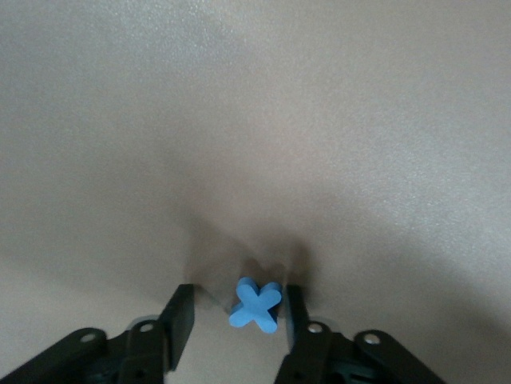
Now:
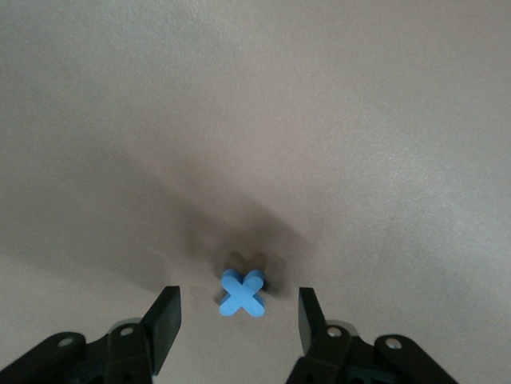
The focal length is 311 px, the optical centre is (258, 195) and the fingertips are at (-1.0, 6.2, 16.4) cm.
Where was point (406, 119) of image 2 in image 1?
[427, 115]
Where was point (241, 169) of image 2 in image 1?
[246, 170]
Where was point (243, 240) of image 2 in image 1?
[253, 247]
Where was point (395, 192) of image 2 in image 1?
[414, 195]
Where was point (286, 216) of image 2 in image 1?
[294, 221]
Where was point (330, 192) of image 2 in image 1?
[342, 195]
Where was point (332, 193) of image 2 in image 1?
[344, 196]
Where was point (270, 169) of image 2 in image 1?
[277, 170]
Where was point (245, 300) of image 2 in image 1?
[258, 313]
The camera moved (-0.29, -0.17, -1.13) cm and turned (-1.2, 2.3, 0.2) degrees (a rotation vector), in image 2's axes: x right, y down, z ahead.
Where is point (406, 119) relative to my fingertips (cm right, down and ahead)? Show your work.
Match in image 1: (427, 115)
Lens distortion: small
With the camera's turn undone = (427, 115) rotated by (1.2, -2.3, -0.2) degrees = (412, 109)
Shift in y = 109 - 119 = -10 px
Pixels from centre = 109 - 195 = -86 px
Depth = (focal length · move down - pixels from centre · move ahead) / shift = (311 · (-0.17) - (-86) · (-1.13)) / (-10) = (-52.87 - 97.18) / (-10) = -150.05 / (-10) = 15.0 cm
Right of the camera ≈ 7.3 cm
Down from the camera ≈ -3.7 cm
From the fingertips = (right, down, depth) - fingertips = (7.3, -3.7, 15.0) - (-1.0, 6.2, 16.4) = (8.3, -9.9, -1.4) cm
Is that point where the fingertips would close? no
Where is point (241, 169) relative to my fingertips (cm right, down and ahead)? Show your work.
Match in image 1: (246, 170)
Lens distortion: small
With the camera's turn undone = (246, 170) rotated by (1.2, -2.3, -0.2) degrees = (233, 163)
Shift in x = 233 - 241 = -8 px, too small to triangulate
Depth ≈ 15.3 cm
Right of the camera = (x - centre x) · depth / focal length = (241 - 258) · 15.3 / 311 = -0.8 cm
Down from the camera = (y - centre y) · depth / focal length = (169 - 195) · 15.3 / 311 = -1.3 cm
From the fingertips = (right, down, depth) - fingertips = (-0.8, -1.3, 15.3) - (-1.0, 6.2, 16.4) = (0.2, -7.5, -1.1) cm
Is that point where the fingertips would close? no
